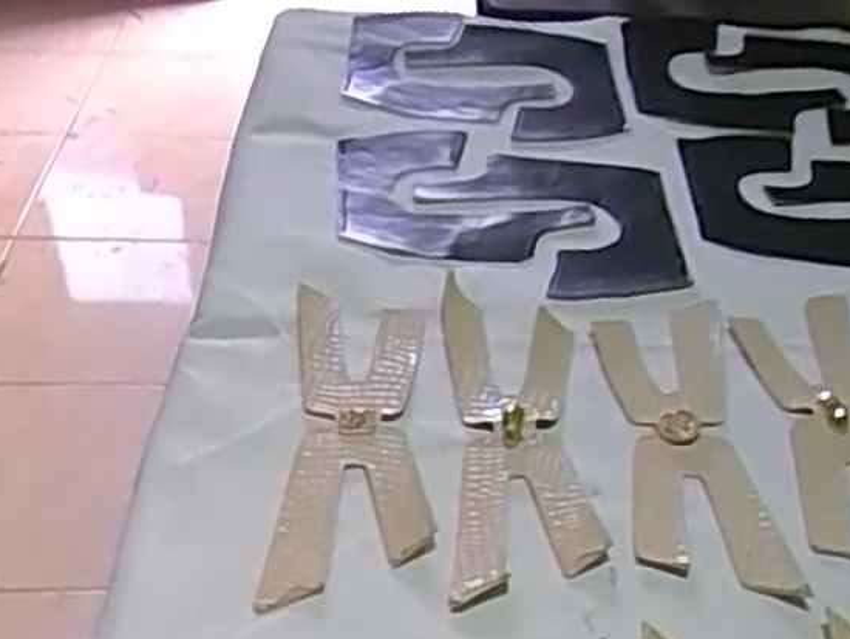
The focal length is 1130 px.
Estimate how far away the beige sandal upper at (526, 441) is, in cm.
61.5
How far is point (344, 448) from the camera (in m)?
0.60
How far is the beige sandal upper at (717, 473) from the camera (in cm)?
61.4
